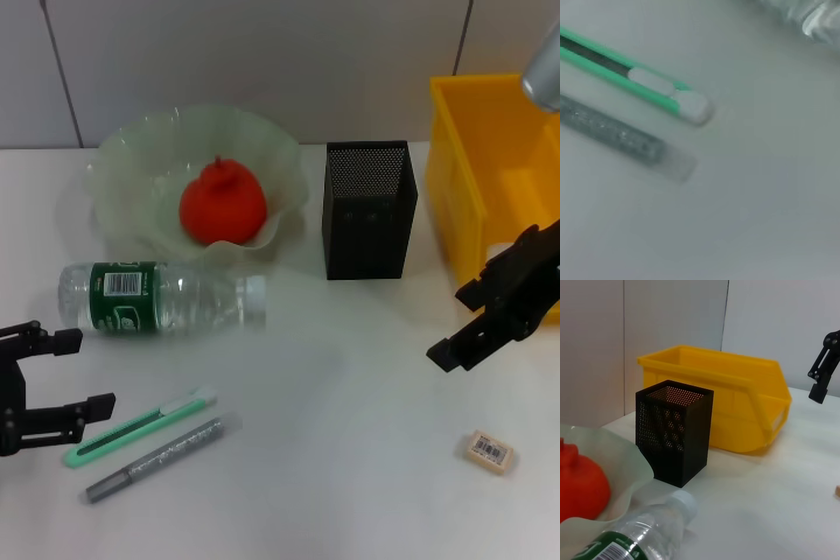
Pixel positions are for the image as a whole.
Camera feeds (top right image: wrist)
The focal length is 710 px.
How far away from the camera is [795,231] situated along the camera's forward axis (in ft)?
1.115

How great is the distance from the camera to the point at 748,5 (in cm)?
39.8

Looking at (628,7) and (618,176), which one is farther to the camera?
(628,7)

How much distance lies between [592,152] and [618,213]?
0.038 meters

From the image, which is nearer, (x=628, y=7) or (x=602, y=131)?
(x=602, y=131)

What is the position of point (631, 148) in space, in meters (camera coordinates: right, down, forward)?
(-0.035, 0.004, 0.363)

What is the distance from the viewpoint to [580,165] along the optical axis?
373 mm

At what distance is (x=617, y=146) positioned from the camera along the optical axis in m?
0.368

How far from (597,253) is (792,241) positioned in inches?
3.74

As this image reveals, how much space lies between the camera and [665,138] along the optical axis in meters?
0.371

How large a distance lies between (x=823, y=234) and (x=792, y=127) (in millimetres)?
57

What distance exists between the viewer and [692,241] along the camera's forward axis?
0.346 m

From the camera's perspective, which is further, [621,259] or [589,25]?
[589,25]

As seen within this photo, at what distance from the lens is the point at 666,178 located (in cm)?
36.2

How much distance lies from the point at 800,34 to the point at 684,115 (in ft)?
0.258

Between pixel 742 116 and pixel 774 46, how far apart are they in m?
0.045

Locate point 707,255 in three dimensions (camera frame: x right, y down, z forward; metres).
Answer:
(0.004, 0.055, 0.342)

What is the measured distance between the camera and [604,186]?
0.366 meters

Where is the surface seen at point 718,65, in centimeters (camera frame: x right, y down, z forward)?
(1.0, -4.1, 38.5)

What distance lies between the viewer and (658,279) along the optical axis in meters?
0.342

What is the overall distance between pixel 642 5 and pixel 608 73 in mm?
52
